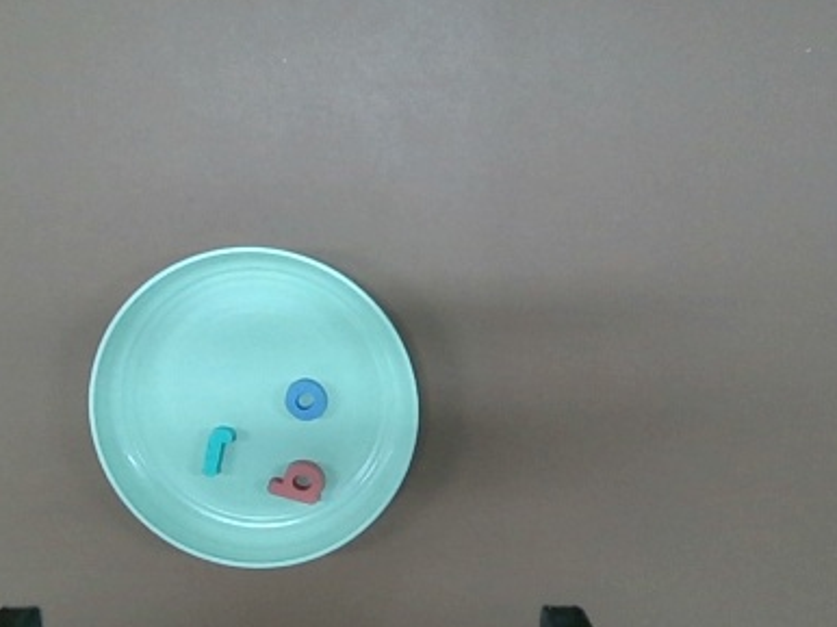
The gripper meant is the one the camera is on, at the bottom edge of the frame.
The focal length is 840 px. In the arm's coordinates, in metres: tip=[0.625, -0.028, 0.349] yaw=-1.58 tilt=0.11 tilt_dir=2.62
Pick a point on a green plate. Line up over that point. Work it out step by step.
Green plate: at (189, 385)
Going straight down, the gripper lands at: (359, 308)
Gap right in the picture ≈ -0.106 m
Gap up in the picture ≈ -0.049 m
Picture right, in the arm's axes = (cos(yaw), sin(yaw)) = (cos(-1.58), sin(-1.58)) = (-0.009, -1.000)
Picture up, in the arm's axes = (-sin(yaw), cos(yaw)) = (1.000, -0.009)
Move = gap right × picture right + gap up × picture up = -0.106 × (-0.009, -1.000) + (-0.049) × (1.000, -0.009) = (-0.048, 0.106) m
Target = tip + move = (0.625, -0.028) + (-0.048, 0.106) = (0.577, 0.078) m
Length of the move = √((-0.048)² + 0.106²) = 0.116 m
Lined up already (within 0.02 m)? 0.116 ≥ 0.02, so no
